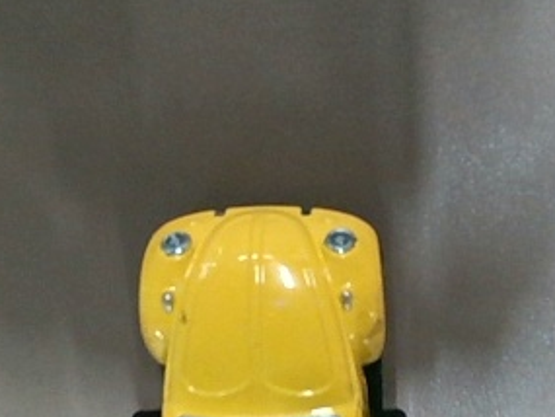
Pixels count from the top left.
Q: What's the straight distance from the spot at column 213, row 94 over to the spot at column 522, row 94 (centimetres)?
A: That's roughly 6.0cm.
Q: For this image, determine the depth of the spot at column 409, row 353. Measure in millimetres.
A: 158mm from the camera.
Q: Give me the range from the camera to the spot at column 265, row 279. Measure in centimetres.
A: Maybe 13.3cm.
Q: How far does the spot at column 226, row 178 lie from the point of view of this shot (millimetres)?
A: Maybe 154mm.
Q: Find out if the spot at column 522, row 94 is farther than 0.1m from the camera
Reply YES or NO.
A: YES
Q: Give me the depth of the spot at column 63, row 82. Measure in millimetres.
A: Somewhere near 152mm.
